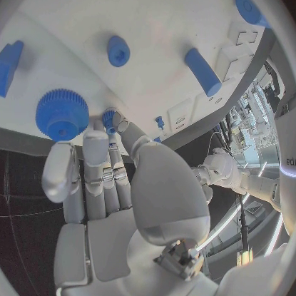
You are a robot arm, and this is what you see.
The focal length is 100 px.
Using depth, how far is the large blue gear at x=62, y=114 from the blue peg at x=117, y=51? 6.6 centimeters
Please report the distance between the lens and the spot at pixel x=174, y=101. 15.9 centimeters
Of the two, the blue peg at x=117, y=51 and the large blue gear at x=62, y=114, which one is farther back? The large blue gear
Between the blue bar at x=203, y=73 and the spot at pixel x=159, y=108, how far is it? 9.9 centimeters
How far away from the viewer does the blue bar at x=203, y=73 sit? 6.6 centimeters
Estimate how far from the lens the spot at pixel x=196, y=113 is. 22.5 centimeters
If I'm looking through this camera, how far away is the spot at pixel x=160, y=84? 10.2 centimeters
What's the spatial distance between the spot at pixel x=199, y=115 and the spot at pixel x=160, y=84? 21.5 centimeters
